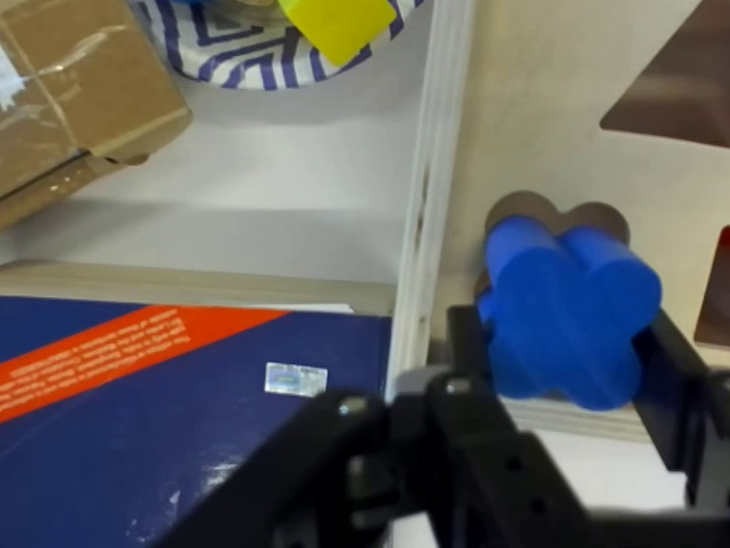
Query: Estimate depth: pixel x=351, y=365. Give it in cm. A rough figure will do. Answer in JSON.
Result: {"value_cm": 30}
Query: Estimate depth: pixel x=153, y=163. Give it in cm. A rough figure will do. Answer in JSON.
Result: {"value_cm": 33}
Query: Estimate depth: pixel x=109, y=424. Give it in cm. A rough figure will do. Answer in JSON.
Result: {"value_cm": 31}
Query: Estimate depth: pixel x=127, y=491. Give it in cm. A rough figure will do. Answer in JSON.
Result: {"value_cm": 32}
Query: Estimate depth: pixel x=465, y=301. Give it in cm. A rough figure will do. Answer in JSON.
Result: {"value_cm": 19}
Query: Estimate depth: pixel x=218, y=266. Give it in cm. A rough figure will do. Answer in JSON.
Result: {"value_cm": 34}
